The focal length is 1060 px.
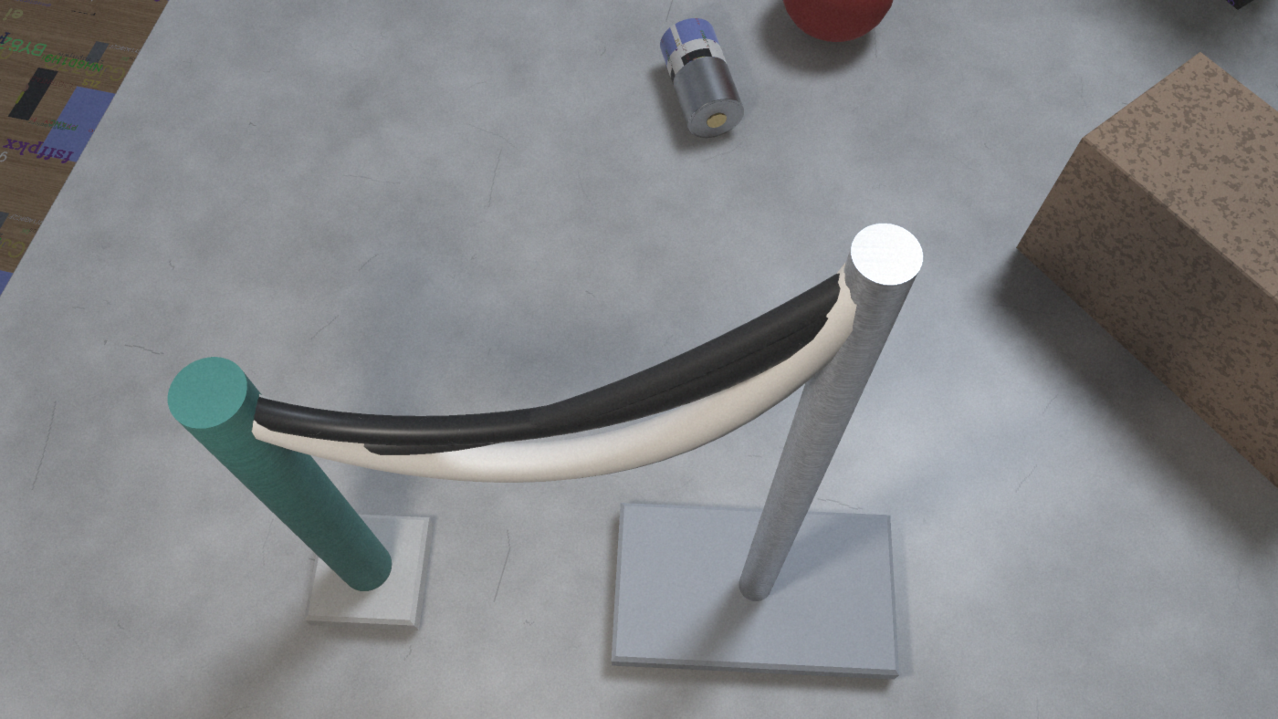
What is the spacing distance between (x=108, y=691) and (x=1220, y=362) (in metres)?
0.535

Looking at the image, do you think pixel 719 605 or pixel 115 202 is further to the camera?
pixel 115 202

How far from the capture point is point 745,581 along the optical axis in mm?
461

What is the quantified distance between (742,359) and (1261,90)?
51.8cm

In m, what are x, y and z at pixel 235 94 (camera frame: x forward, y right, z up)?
(0.624, -0.238, 0.157)

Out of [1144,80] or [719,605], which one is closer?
[719,605]

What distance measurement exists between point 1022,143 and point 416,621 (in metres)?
0.422

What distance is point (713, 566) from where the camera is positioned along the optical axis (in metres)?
0.485

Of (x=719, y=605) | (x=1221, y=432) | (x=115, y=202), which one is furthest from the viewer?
(x=115, y=202)

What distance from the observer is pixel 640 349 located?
550 mm

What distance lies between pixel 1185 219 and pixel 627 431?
0.970 feet

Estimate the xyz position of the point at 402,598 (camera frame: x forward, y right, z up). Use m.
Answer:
(0.479, -0.107, -0.108)

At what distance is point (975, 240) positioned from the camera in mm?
578

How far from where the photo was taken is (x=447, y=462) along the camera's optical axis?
1.127ft

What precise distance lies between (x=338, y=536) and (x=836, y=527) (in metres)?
0.225

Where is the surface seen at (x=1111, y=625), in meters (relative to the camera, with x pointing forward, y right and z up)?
(0.488, 0.218, -0.123)

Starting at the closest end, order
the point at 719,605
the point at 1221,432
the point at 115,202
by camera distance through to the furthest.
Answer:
the point at 719,605 < the point at 1221,432 < the point at 115,202

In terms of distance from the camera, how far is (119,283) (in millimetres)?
568

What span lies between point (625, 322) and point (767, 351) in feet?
0.988

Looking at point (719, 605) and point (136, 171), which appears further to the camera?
point (136, 171)

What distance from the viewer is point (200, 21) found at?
64.9cm

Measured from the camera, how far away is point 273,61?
2.082 ft

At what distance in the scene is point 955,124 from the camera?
613 mm
